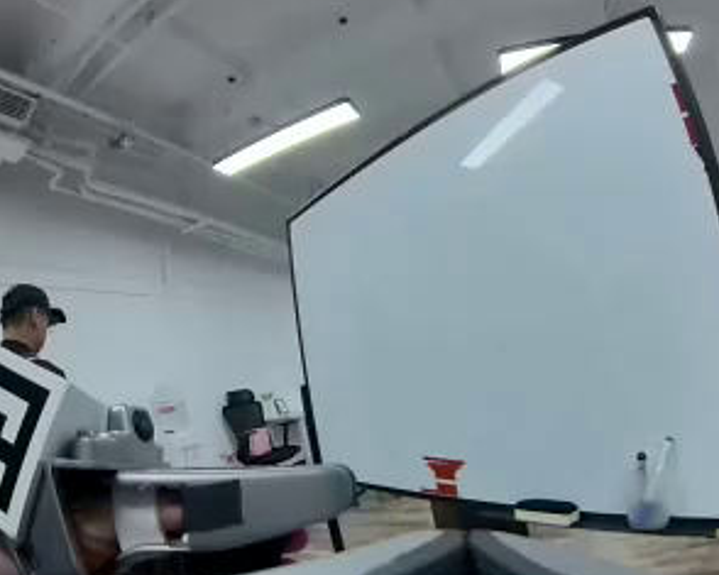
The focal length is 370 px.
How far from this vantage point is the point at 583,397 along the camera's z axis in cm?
53.3

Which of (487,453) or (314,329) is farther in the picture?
(314,329)

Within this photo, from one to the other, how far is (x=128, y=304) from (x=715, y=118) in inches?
220.08

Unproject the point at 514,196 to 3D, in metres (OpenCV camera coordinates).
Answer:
(0.287, -0.182, 0.664)

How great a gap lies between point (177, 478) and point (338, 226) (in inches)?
39.26

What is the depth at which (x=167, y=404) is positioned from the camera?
319.7cm

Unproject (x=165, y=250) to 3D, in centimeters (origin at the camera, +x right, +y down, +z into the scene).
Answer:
(-195.5, -39.6, 377.0)

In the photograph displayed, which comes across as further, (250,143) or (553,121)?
(250,143)

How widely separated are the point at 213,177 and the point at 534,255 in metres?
4.10

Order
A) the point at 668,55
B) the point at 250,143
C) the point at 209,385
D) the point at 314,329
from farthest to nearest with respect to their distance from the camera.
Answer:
1. the point at 209,385
2. the point at 250,143
3. the point at 314,329
4. the point at 668,55

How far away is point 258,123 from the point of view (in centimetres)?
361.5

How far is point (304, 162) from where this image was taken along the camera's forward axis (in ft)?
13.95

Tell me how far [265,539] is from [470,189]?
0.73 metres

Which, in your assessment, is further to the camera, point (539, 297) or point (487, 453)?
point (487, 453)

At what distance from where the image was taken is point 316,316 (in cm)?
118.2

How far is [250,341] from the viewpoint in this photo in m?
4.25

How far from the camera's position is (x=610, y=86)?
1.716 feet

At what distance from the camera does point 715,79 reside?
2.06 metres

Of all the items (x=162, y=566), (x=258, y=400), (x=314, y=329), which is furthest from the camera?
(x=258, y=400)

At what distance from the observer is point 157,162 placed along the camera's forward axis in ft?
11.68

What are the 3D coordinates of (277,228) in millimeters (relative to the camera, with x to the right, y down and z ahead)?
(-1019, -728, 4772)

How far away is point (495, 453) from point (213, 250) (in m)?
4.10

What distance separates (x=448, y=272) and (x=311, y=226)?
1.906 ft
